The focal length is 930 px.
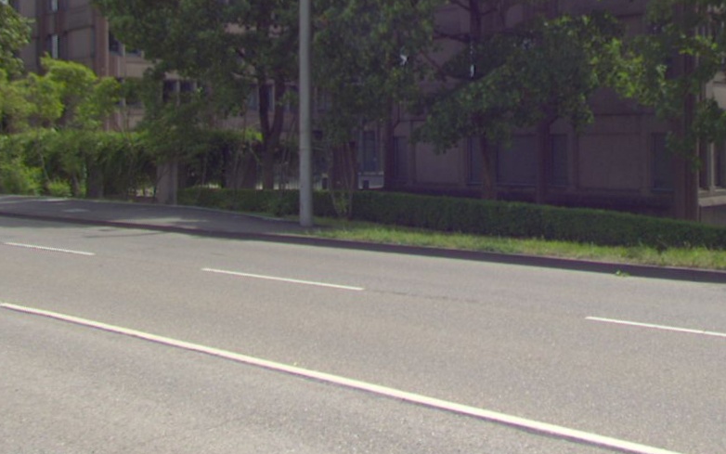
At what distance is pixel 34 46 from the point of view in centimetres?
6070

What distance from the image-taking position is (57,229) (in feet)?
70.0

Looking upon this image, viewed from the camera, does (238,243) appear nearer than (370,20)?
Yes

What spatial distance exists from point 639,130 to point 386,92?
1197 cm

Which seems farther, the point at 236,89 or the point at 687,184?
the point at 687,184

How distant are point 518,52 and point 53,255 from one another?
1013 cm

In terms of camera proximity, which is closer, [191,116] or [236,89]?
[236,89]

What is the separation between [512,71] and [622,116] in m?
9.78

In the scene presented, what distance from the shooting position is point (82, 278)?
12006 millimetres

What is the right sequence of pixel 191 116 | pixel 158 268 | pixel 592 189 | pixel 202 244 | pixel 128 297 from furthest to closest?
pixel 592 189, pixel 191 116, pixel 202 244, pixel 158 268, pixel 128 297

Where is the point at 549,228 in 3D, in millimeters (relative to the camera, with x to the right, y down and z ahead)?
(4053, 31, 19980)

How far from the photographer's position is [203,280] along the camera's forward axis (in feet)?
38.1

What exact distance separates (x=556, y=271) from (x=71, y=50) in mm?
49817

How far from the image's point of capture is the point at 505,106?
1869 centimetres

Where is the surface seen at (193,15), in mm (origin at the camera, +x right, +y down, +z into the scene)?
(-4210, -5146, 23077)

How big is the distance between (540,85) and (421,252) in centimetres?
638

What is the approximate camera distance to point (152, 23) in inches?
968

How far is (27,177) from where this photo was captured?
33.7m

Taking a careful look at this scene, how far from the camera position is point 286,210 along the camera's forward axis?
923 inches

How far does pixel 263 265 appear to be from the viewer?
43.7 feet

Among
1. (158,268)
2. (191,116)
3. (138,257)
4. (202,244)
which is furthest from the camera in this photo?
(191,116)

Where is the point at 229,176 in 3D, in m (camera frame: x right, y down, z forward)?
(-4.41, -1.66, 31.40)

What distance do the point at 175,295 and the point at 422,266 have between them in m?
3.96
